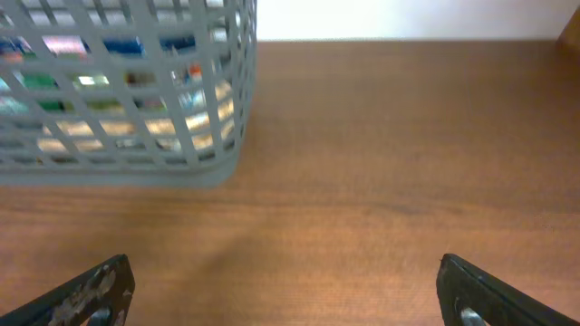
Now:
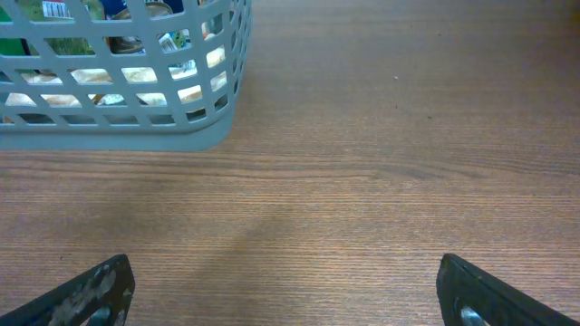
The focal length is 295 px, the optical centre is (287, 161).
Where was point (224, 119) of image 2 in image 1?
[231, 159]
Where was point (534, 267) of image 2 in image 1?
hidden
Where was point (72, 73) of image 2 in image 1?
[103, 126]
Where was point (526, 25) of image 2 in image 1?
[507, 68]
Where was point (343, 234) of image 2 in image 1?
[338, 267]
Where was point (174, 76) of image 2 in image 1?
[189, 125]
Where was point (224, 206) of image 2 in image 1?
[230, 241]
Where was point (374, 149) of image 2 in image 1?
[367, 187]
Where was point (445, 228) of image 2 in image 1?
[431, 261]
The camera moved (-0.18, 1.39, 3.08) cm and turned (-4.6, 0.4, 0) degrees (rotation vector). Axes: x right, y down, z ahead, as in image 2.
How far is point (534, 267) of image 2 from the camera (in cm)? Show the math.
Match in image 1: hidden, so can't triangulate
Depth ≈ 21.4 cm
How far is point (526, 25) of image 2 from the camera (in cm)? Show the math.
Match in image 1: (507, 68)
Lens distortion: small
With the camera's turn undone = (507, 68) rotated by (4.6, -0.4, 0) degrees = (510, 42)
Parallax in y = 42 - 25 = 17 px
Pixels from centre = 42 - 161 = -119 px
Depth = (focal length × move down - pixels from centre × move ahead) / parallax = (295 × 1.39 - (-119) × 3.08) / 17 = (410.05 - (-366.52)) / 17 = 776.57 / 17 = 45.7 cm
